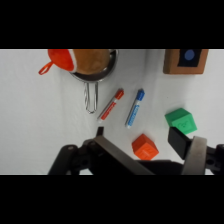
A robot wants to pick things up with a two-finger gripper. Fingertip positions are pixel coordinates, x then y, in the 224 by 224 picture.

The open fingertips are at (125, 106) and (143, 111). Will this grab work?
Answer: Yes

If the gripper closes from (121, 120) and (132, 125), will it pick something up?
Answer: No

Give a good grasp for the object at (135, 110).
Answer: [[128, 108], [139, 111]]

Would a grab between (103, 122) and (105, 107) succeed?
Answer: No

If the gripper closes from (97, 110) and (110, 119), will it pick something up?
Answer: Yes

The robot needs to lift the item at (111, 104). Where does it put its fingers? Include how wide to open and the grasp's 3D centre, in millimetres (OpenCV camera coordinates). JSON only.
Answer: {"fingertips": [[105, 102], [115, 109]], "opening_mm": 36, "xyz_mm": [-6, -22, 369]}

